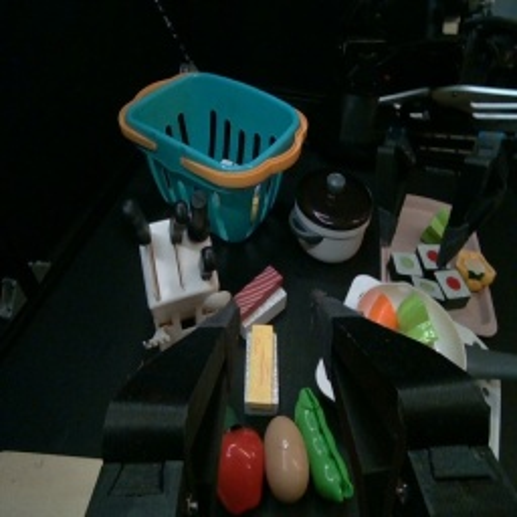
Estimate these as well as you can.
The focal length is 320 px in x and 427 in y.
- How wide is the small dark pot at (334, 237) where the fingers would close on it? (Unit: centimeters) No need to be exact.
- 11 centimeters
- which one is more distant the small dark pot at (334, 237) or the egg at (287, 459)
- The small dark pot is farther.
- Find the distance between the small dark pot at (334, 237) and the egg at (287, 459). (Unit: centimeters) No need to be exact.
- Around 26 centimeters, point to point.
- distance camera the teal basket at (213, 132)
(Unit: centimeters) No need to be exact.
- Somewhere near 62 centimeters.
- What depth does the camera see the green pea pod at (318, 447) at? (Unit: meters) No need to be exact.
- Somewhere near 0.31 meters.
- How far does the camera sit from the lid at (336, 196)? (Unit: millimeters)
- 480 millimeters.
